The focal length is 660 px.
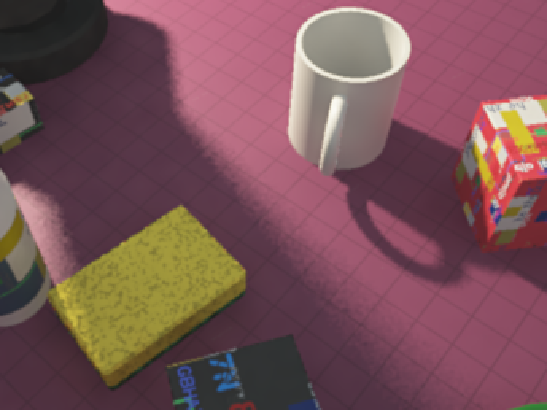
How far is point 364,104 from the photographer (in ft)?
1.475

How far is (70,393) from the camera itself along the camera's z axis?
39.3 cm

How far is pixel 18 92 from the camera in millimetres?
489

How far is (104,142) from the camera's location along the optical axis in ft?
1.678

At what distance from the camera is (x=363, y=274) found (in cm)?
45.3

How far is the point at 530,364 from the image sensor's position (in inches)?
16.62
